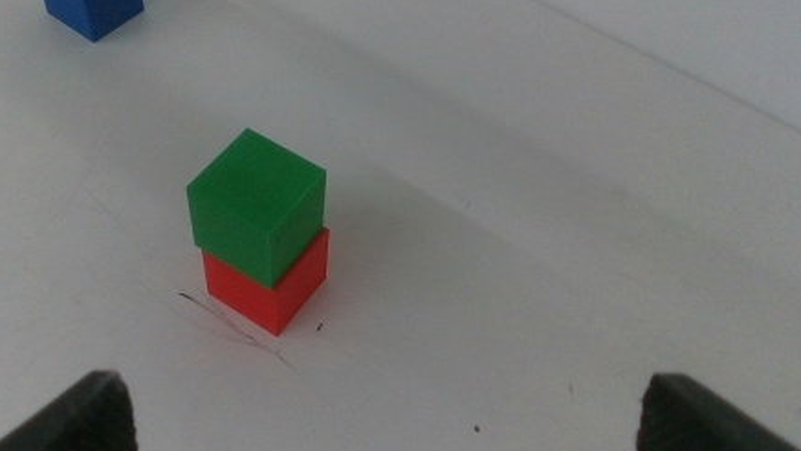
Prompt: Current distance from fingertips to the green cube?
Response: 296 mm.

